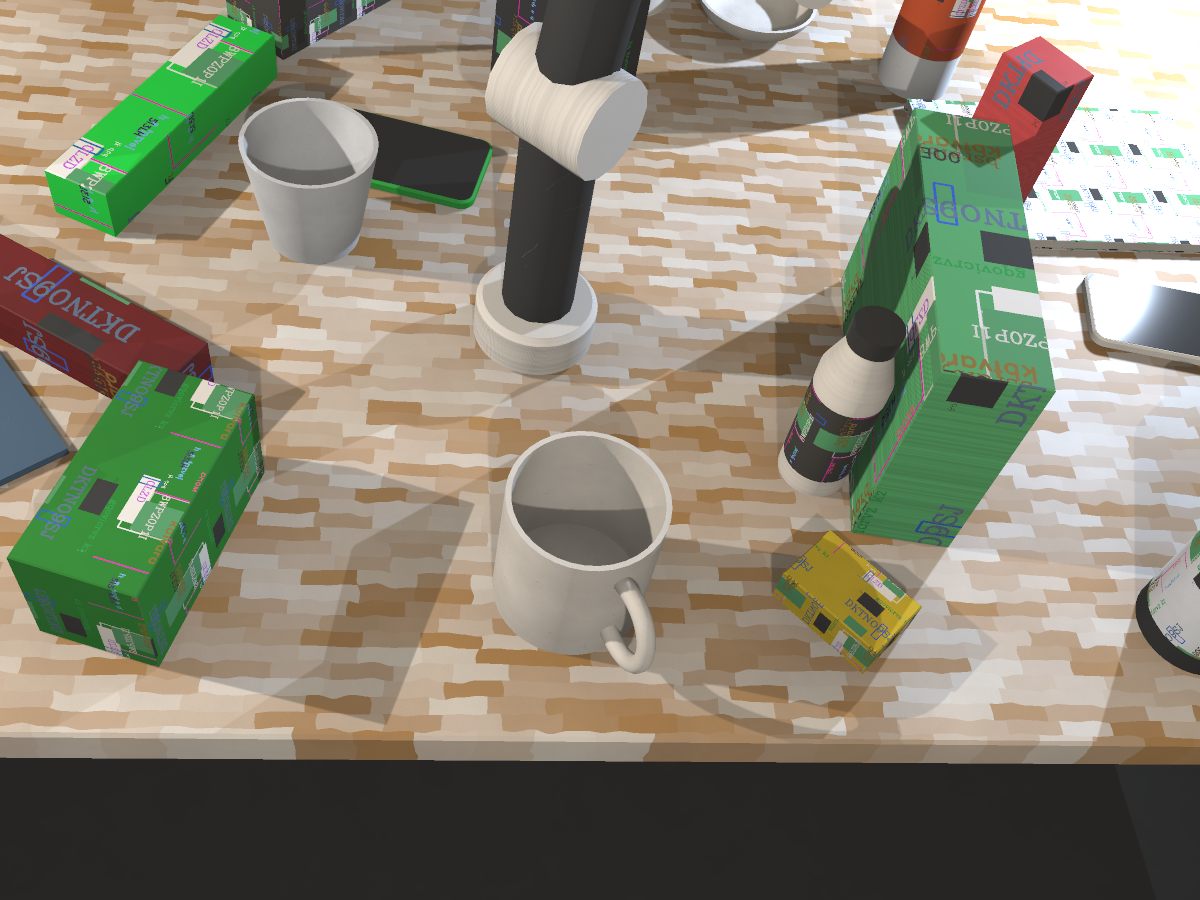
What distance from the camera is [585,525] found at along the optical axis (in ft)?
2.383

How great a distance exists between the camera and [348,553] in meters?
0.698

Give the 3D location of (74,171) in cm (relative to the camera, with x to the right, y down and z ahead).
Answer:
(-33.6, -17.8, 79.2)

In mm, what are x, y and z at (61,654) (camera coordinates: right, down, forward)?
(-278, 106, 639)

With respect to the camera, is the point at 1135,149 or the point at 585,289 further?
the point at 1135,149

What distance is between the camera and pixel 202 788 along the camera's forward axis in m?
1.527

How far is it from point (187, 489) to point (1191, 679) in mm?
577

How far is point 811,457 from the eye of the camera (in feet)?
2.436

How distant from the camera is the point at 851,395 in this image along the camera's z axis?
2.274 feet

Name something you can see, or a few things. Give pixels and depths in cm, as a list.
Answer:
- box [162,126]: 82.8 cm

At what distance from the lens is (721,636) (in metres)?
0.701

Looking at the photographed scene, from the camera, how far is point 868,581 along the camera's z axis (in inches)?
27.75

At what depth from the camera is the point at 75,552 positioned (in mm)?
592

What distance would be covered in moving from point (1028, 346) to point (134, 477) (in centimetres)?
46.6

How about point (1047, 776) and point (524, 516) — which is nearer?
point (524, 516)

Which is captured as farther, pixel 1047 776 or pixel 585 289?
pixel 1047 776

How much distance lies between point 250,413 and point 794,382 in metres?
0.355

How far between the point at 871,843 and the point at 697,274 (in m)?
1.014
